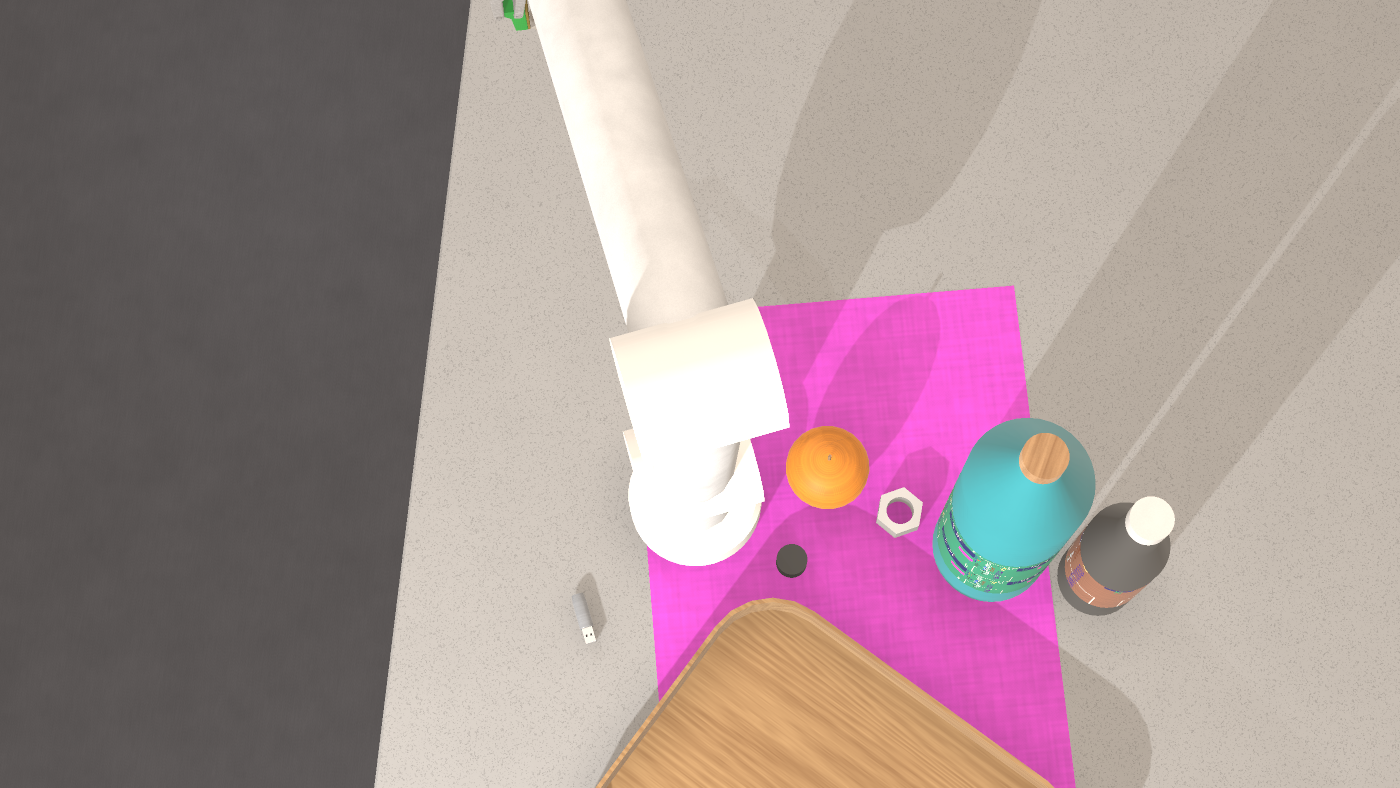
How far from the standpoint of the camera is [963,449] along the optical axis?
1.74m

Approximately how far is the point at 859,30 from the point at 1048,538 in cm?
53.3

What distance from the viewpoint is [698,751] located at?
1.68 meters

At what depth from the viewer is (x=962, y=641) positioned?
1.70m

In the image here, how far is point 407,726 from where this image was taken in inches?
66.53

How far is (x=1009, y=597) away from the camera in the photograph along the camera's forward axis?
1.70m

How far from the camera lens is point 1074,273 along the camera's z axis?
177.2cm

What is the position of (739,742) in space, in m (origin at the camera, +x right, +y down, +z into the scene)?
(0.030, 0.262, 1.681)

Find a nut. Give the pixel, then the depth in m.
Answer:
(903, 498), 1.714 m

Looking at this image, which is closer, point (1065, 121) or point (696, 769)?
point (696, 769)

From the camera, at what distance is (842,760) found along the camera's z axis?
167.7 centimetres

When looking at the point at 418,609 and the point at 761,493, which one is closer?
the point at 761,493

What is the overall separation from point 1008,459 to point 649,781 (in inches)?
16.11

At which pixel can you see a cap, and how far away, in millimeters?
(791, 560), 1702 millimeters

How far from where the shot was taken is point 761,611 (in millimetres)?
1705

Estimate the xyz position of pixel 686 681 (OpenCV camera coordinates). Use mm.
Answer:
(-10, 217, 1692)

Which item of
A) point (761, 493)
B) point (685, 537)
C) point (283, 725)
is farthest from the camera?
point (283, 725)

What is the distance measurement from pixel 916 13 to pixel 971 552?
0.49 metres

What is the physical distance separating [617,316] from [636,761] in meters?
0.35
